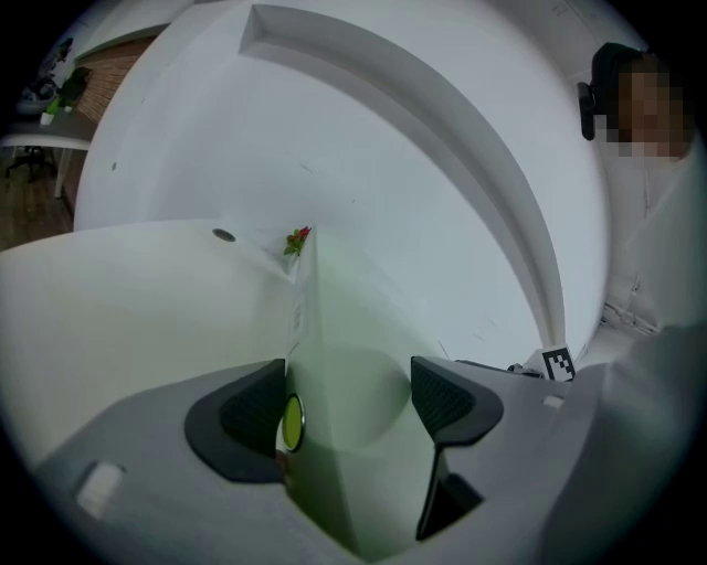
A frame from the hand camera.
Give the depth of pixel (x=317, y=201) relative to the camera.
Pixel (x=317, y=201) sits about 46.6 cm away.

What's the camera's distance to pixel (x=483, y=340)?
75.0 cm.

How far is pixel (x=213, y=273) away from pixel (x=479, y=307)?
The distance is about 96.5 cm.

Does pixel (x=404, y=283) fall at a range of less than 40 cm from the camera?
No

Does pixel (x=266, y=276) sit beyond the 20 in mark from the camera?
No

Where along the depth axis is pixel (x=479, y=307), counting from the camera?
It's about 67.0 cm away.

